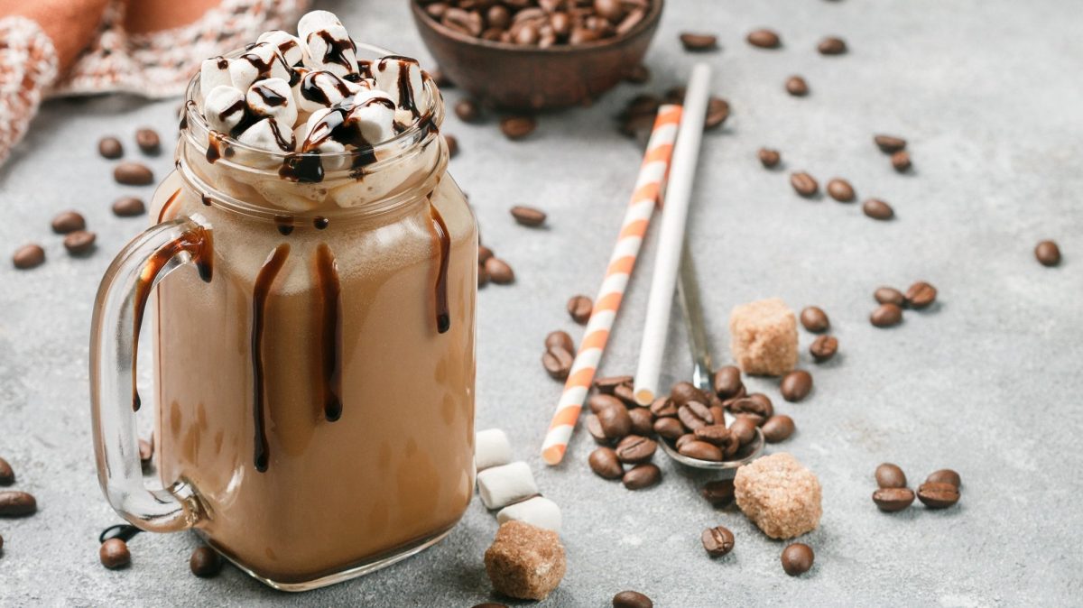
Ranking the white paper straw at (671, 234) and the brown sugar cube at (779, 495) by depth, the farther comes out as the white paper straw.
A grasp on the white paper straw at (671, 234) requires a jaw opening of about 0.3 inches.
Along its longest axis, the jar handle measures 2.8 inches.
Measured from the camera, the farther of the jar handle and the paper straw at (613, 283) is the paper straw.
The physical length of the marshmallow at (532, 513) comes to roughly 0.7 inches.
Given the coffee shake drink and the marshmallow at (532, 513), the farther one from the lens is the marshmallow.
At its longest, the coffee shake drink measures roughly 5.5 inches.
